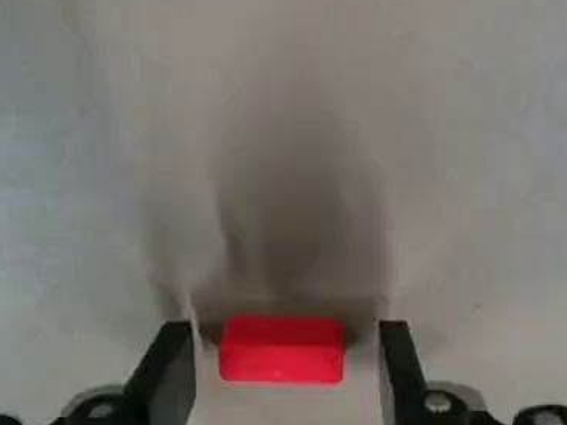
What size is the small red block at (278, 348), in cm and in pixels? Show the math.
Actual size ≈ 3.1 cm
Opposite edges: (220, 347), (344, 351)
Apparent size = √((344 - 220)² + (351 - 347)²) = 124 px
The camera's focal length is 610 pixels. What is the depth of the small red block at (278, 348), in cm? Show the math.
Depth = focal length × actual size / apparent size = 610 × 3.1 / 124 = 15.2 cm
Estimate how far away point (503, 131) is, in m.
0.145
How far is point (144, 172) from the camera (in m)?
0.150
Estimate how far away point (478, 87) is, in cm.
14.2
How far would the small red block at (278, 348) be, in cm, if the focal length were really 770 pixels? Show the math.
Depth = focal length × actual size / apparent size = 770 × 3.1 / 124 = 19.2 cm
